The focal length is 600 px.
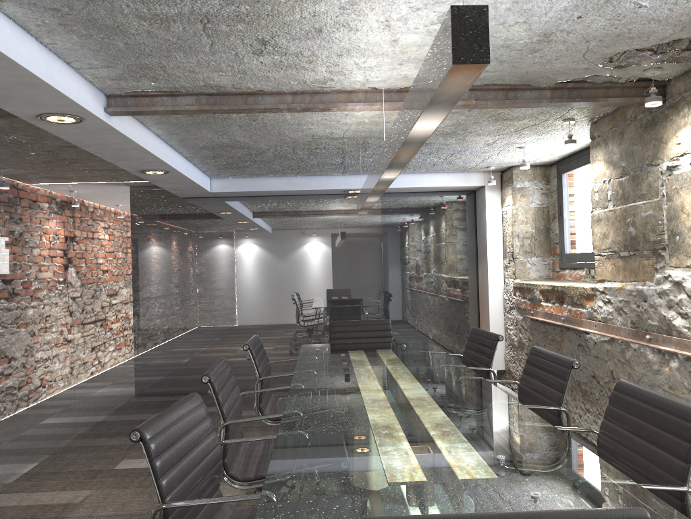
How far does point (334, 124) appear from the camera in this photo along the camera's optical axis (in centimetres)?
376

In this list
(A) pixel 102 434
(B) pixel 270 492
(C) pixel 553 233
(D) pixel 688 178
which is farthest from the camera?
(C) pixel 553 233

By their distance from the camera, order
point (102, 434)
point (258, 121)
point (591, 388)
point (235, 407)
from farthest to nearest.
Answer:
point (102, 434), point (591, 388), point (258, 121), point (235, 407)

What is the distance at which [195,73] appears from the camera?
2.73 metres

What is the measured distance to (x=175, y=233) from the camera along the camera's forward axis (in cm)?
619

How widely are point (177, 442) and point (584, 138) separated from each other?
3.81m

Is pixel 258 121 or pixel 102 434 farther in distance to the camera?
pixel 102 434

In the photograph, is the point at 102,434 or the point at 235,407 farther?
the point at 102,434

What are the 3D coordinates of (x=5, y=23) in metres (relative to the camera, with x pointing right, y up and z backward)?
(-1.17, 0.81, -2.06)

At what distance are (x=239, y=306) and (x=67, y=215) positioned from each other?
2.07 meters

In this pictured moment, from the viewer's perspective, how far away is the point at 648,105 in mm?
2922

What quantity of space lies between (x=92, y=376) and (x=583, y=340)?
3905mm

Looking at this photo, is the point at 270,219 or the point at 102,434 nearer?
the point at 102,434

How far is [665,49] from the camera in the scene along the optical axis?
2646 mm

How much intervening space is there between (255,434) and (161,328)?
6.92 feet

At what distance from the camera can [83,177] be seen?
4970 mm

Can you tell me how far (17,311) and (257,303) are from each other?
2.65 meters

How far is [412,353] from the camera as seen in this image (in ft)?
12.0

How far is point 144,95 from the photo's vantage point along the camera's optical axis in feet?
9.90

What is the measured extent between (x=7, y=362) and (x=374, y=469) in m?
3.02

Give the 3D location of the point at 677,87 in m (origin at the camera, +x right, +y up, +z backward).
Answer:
(1.65, 0.85, -2.97)

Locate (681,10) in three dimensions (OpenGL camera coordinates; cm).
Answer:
(123, 91, -219)

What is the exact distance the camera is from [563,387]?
248 centimetres
